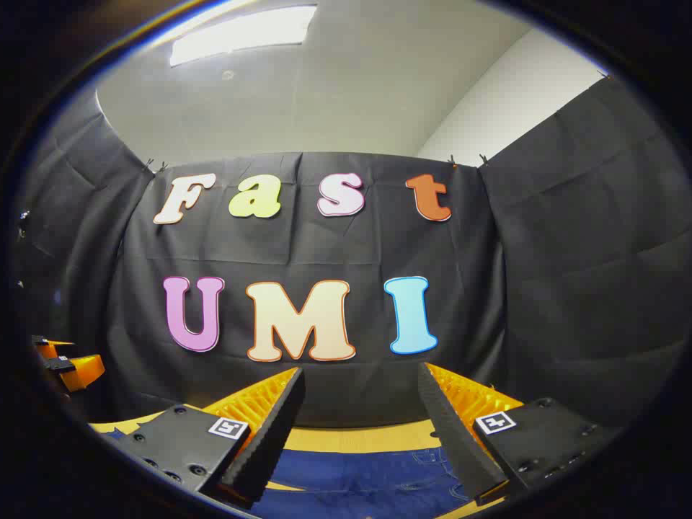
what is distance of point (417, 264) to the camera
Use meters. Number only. 0.721
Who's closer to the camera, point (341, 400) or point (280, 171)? point (341, 400)
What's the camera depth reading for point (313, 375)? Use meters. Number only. 0.569
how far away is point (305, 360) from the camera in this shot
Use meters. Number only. 0.578
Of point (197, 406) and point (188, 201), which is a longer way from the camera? point (188, 201)
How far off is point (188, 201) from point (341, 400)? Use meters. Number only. 0.912
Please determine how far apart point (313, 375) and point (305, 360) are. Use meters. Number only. 0.059
